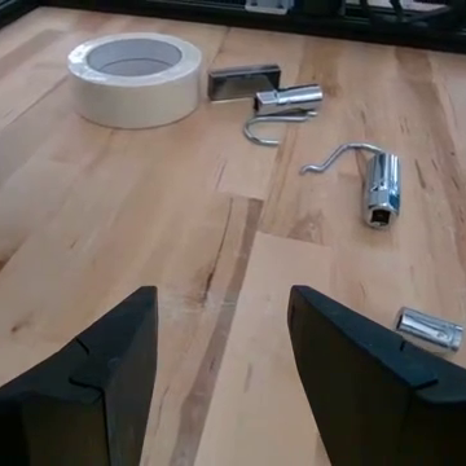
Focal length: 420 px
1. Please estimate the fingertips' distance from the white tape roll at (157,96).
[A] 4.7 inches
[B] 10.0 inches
[B] 10.0 inches
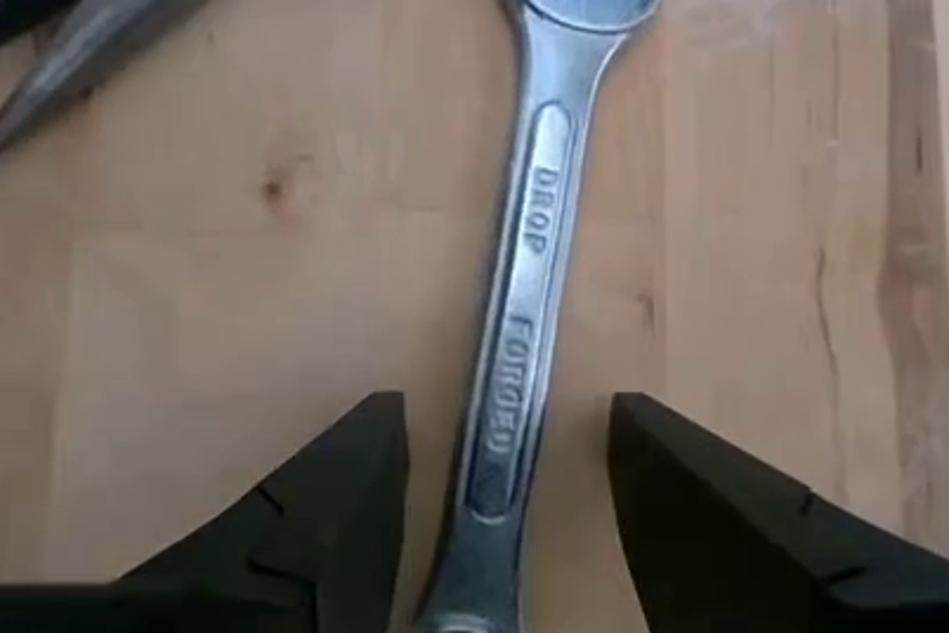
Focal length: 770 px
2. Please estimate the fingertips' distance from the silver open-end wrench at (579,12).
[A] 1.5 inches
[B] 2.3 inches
[B] 2.3 inches
